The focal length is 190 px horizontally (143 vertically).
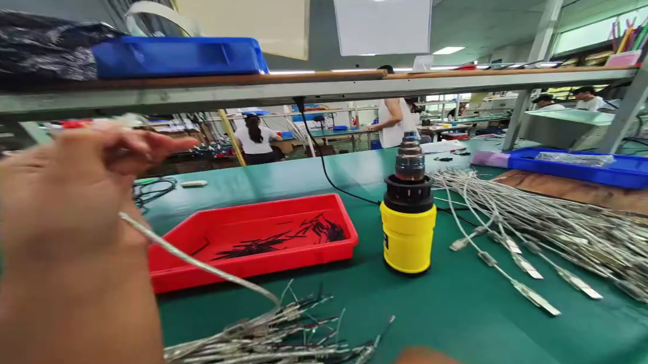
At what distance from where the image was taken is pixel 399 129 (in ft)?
4.780

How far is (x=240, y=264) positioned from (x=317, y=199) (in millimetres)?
267

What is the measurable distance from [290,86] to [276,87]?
0.028m

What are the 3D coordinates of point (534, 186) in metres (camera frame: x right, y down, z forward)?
(0.690, 0.023, 0.536)

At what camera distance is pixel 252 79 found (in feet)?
1.158

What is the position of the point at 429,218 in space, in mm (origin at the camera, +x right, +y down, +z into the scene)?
(146, 68, 246)

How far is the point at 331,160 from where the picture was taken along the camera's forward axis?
7.926 ft

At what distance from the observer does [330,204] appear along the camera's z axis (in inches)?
21.04

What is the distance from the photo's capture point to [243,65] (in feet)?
1.093

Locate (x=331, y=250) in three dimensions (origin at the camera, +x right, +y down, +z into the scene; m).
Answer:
(0.014, 0.152, 0.326)

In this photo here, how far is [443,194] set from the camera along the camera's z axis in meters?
0.533

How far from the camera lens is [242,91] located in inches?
14.36

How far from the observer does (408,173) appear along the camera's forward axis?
23.4cm

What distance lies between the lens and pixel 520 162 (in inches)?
26.28
